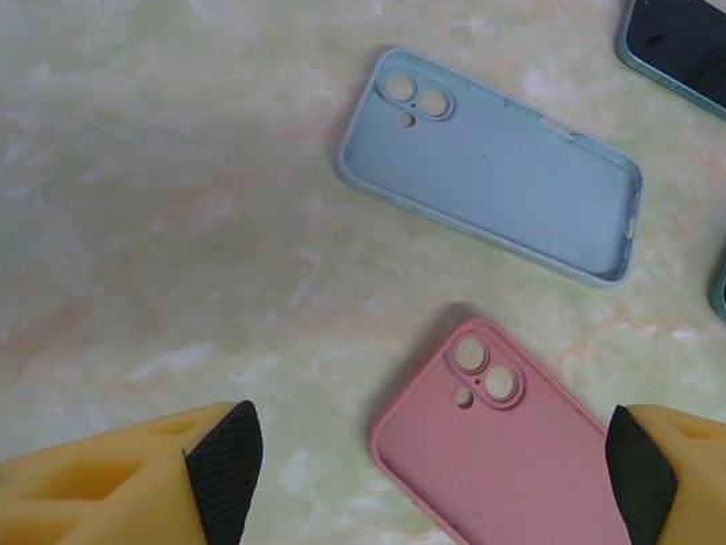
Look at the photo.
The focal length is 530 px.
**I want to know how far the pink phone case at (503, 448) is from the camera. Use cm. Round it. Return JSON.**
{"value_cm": 22}

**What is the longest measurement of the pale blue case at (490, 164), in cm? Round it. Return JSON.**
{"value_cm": 15}

